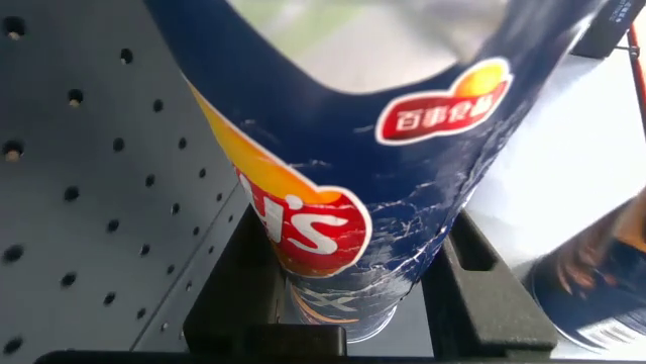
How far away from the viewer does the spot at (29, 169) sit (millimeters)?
100
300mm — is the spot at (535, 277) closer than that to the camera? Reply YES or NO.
YES
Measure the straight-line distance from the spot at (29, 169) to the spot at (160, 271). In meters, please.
0.086
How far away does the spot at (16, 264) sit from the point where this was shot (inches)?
4.1
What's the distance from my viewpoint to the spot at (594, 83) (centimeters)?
34.6
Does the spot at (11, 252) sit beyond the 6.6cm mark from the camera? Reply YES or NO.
YES
